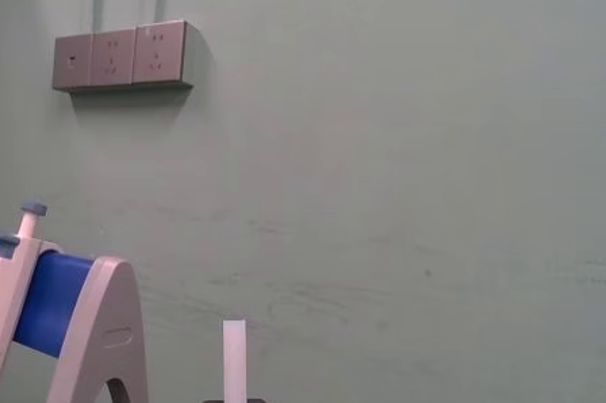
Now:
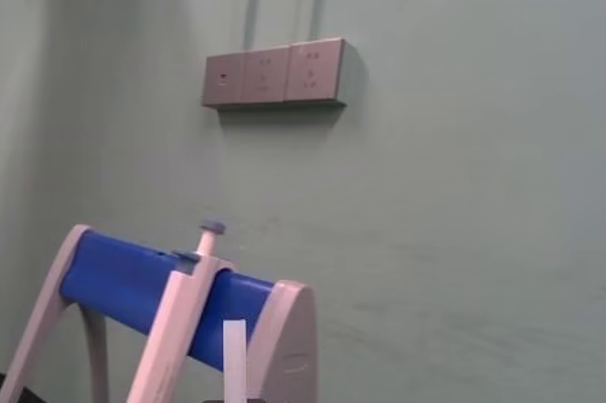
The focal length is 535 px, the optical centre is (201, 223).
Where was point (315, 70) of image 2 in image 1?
[161, 52]
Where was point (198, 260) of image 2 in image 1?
[17, 243]
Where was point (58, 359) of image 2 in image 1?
out of view
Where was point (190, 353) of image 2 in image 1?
[15, 338]
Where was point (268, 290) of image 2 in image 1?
[88, 267]
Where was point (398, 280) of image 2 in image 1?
[246, 254]
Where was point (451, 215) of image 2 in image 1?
[289, 189]
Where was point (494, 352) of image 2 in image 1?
[330, 313]
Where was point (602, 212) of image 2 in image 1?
[411, 181]
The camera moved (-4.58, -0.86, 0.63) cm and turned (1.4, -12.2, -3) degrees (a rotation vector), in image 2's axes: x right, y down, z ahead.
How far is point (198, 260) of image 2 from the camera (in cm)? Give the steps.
Same point in image 1: (17, 243)
Lens distortion: small
With the camera's turn undone = (17, 243) rotated by (-1.4, 12.2, 3) degrees = (136, 249)
Disparity in x = 136 - 198 = -62 px
Pixels from centre = 136 - 201 = -65 px
Depth = (focal length * move right - pixels from centre * move ahead) / disparity = (535 * (-4.58) - (-65) * 0.63) / (-62) = (-2450.3 - (-40.95)) / (-62) = -2409.35 / (-62) = 38.9 cm
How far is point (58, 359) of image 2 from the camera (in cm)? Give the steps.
Same point in image 1: out of view, so can't triangulate
Depth by eye ~ 123.0 cm
